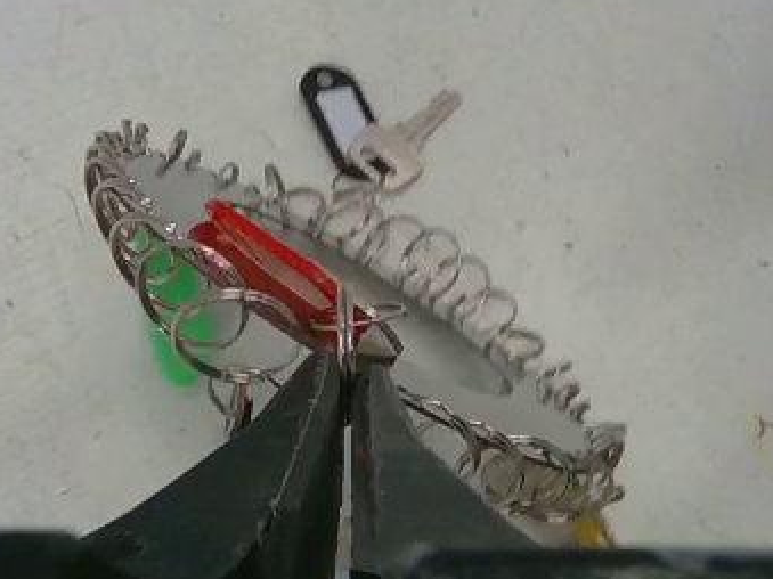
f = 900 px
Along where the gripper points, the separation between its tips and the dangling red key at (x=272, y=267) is 0.9 inches.
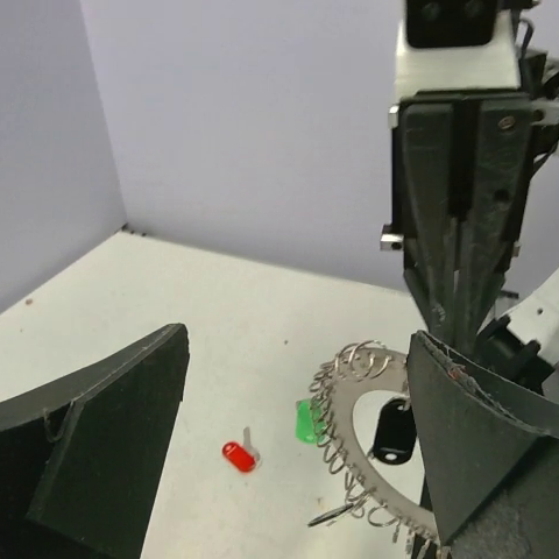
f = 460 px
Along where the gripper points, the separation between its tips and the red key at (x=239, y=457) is 4.0 inches.
